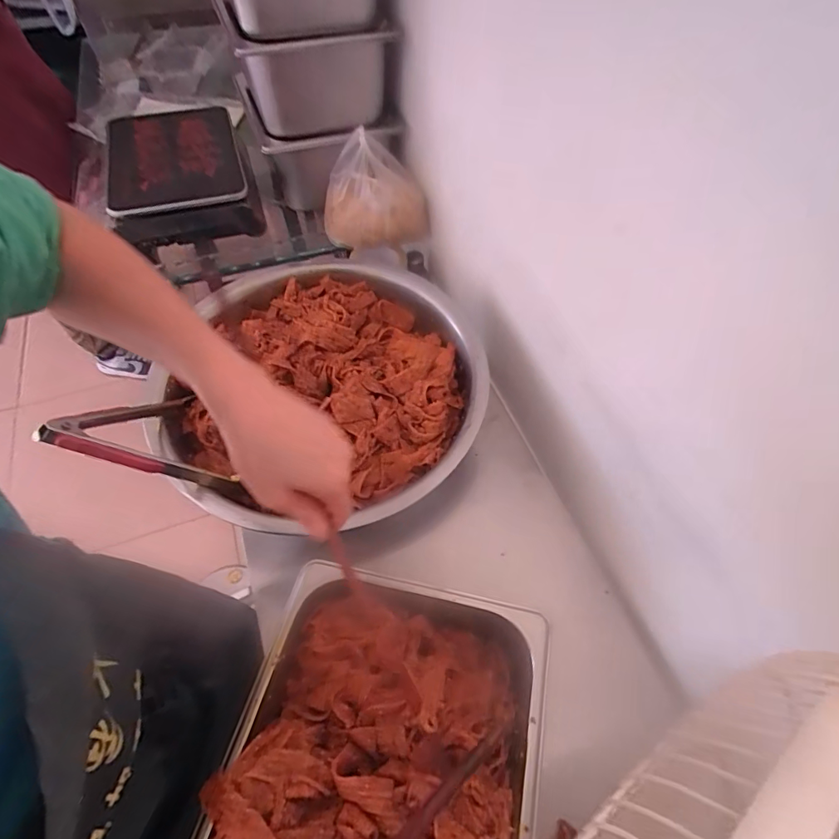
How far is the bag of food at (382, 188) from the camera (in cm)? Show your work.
Edge pixels: (361, 127), (361, 249)
True size ≈ 21.5 cm
Apparent size = 249 - 127 = 122 px
Focal length ≈ 490 px
Depth = focal length * true size / apparent size = 490 * 21.5 / 122 = 86.4 cm
